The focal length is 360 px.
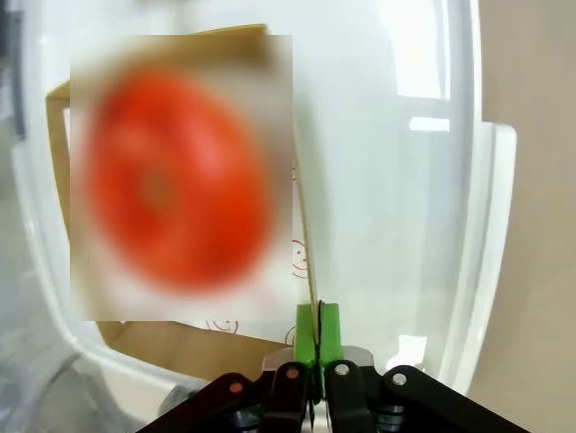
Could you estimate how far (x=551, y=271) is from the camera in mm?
158

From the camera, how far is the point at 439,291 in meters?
0.168

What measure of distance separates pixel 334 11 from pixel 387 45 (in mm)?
30

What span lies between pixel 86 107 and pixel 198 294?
9.5 centimetres

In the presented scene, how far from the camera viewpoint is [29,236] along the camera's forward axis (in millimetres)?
227

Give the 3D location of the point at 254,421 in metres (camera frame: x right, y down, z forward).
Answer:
(-0.010, 0.060, 0.094)

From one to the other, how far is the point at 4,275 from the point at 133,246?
162 millimetres

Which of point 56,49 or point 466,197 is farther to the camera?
point 56,49

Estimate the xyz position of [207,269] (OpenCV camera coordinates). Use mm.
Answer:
(-34, 22, 147)

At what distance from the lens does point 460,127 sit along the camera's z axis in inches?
5.64

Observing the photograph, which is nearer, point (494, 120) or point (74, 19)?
point (494, 120)

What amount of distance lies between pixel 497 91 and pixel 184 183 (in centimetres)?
14.6

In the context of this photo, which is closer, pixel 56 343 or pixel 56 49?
pixel 56 49

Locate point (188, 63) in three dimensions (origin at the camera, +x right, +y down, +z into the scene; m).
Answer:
(-0.038, -0.058, 0.126)

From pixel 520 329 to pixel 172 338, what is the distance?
21.6 centimetres

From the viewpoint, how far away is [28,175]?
21.7cm

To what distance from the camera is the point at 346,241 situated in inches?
7.05

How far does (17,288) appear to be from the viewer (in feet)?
0.730

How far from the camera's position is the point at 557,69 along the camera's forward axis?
130 mm

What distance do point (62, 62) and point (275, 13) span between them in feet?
0.513

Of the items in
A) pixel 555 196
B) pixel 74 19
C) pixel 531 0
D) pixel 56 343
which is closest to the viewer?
pixel 531 0

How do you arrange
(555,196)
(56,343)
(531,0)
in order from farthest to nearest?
1. (56,343)
2. (555,196)
3. (531,0)

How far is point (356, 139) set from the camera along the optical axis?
16.3 centimetres
